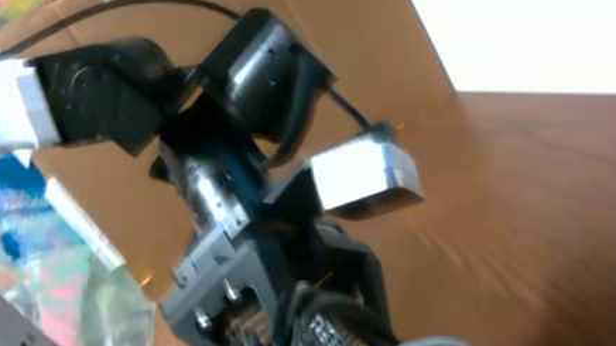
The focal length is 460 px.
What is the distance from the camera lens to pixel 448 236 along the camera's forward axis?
1.962 ft

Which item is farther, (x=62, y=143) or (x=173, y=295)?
(x=62, y=143)

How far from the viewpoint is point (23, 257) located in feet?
2.93

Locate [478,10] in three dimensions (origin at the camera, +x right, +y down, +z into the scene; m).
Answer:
(0.292, -0.279, 0.839)

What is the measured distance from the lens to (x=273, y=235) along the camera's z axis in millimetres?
235

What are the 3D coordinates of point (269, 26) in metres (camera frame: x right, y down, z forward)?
(-0.023, -0.084, 0.267)

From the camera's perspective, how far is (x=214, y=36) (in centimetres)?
90.9

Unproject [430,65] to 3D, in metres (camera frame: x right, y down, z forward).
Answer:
(0.260, -0.229, 1.032)

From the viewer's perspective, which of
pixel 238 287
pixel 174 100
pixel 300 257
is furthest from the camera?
pixel 174 100

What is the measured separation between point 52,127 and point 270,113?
13.1 cm

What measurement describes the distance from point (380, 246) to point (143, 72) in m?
0.47

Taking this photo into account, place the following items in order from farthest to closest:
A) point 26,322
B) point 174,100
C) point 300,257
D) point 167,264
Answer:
1. point 167,264
2. point 26,322
3. point 174,100
4. point 300,257

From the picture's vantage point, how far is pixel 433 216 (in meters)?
0.66

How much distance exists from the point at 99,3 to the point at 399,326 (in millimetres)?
771

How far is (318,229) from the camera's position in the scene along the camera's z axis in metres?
0.26

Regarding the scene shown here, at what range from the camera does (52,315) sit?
3.051 feet

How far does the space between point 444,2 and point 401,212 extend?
1.454 feet

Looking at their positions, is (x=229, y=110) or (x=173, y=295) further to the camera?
(x=229, y=110)

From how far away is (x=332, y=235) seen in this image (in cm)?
27.3

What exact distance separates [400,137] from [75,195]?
26.74 inches

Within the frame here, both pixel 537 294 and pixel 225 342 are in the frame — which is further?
pixel 537 294

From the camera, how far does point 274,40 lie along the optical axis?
26.5cm

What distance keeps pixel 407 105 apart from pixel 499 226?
20.53 inches
